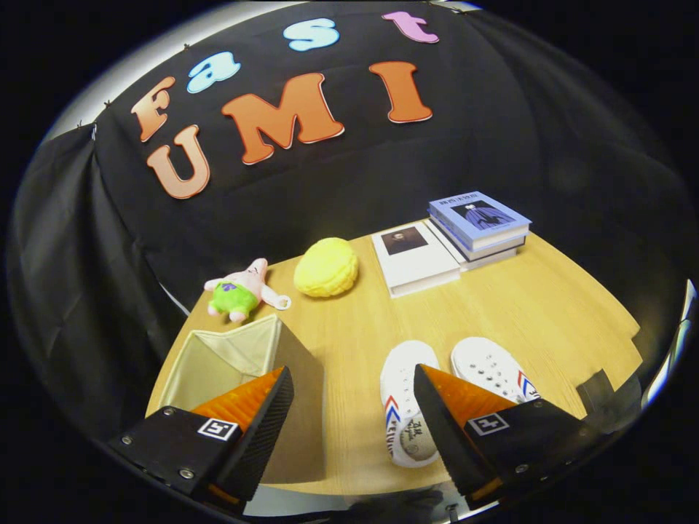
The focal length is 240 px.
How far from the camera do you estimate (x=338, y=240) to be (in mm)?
571

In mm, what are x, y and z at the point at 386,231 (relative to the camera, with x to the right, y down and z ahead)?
(110, -103, 692)

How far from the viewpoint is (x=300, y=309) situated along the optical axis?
1.767 feet

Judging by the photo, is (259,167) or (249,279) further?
(259,167)

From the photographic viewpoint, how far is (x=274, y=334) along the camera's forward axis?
0.828 feet

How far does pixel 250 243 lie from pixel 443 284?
698 millimetres

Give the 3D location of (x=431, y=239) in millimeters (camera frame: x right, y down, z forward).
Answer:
(206, -65, 575)

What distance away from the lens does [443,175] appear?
72.4 centimetres

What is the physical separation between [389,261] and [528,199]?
731 mm

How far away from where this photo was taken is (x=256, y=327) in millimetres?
276

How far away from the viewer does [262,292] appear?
587mm

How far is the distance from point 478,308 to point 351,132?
66.5 centimetres

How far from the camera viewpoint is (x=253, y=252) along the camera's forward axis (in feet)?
2.845

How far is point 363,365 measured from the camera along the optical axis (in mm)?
353

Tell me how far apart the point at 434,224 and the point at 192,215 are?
0.861 m

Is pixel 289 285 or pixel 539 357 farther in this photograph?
pixel 289 285

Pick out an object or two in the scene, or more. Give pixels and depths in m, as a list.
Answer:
- wooden table (534, 306): 0.331 m
- beige fabric storage box (228, 360): 0.336 m
- yellow round plush (326, 268): 0.500 m
- white book (414, 258): 0.521 m

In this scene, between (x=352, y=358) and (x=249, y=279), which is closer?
(x=352, y=358)
